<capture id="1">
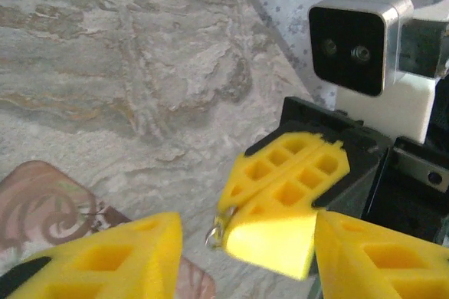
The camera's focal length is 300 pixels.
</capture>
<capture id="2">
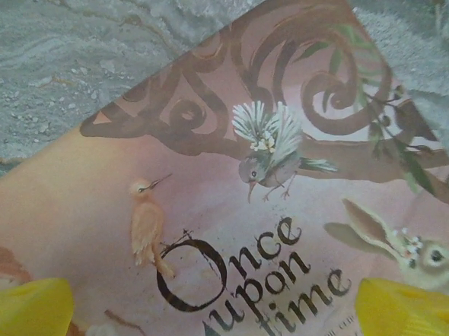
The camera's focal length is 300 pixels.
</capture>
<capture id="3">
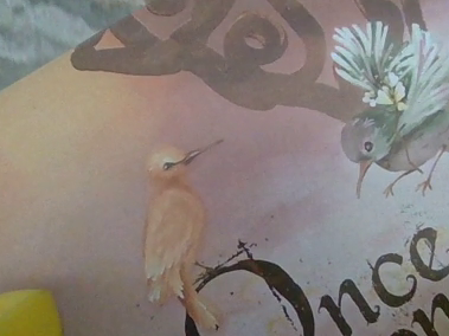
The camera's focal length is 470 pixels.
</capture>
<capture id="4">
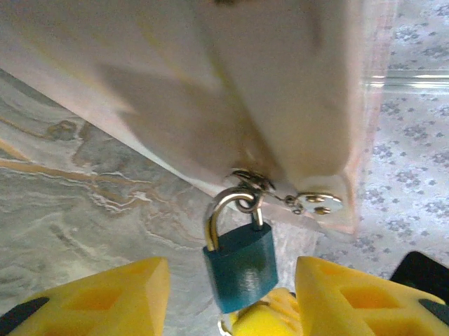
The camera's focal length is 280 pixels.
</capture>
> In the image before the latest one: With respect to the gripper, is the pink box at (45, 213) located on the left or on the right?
left
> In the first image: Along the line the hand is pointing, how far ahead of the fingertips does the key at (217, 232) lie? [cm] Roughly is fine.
2 cm
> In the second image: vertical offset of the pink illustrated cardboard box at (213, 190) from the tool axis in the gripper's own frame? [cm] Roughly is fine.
up 2 cm
